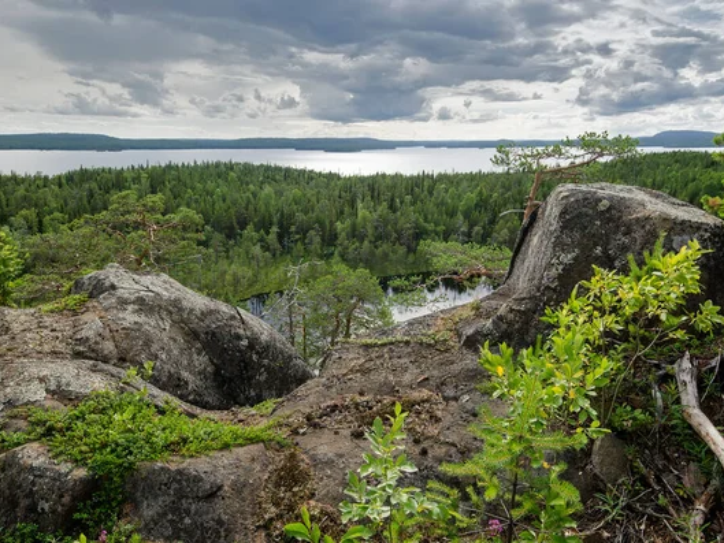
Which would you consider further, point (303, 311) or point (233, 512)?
point (303, 311)

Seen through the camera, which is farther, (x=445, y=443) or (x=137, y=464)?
(x=445, y=443)

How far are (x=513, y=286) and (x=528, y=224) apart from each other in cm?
151

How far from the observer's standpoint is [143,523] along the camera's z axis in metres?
4.51

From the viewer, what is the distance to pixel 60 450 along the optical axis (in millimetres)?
4787

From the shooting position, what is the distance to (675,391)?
503cm

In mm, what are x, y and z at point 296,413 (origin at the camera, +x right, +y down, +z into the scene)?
(-999, 2162, 6972)

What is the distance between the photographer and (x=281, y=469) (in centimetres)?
539

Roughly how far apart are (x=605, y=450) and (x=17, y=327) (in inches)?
351

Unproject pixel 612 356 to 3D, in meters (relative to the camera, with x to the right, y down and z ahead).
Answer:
(2.48, 0.84, 4.60)

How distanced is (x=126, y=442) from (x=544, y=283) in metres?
6.41

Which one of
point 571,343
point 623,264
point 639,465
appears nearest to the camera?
point 571,343

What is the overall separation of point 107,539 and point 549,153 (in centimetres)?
1497

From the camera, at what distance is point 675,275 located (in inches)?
143

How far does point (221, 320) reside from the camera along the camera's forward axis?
1007 centimetres

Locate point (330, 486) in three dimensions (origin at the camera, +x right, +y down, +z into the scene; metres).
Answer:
(-0.36, 2.42, 5.17)

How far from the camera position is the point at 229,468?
518cm

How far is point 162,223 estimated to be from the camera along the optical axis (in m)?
20.7

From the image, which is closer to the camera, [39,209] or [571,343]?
[571,343]

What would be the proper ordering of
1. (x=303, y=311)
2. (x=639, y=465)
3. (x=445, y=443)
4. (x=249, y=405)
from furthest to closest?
(x=303, y=311) > (x=249, y=405) > (x=445, y=443) > (x=639, y=465)

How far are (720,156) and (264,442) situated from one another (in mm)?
7897

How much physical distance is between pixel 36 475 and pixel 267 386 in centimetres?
594

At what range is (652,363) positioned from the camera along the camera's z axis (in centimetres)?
565
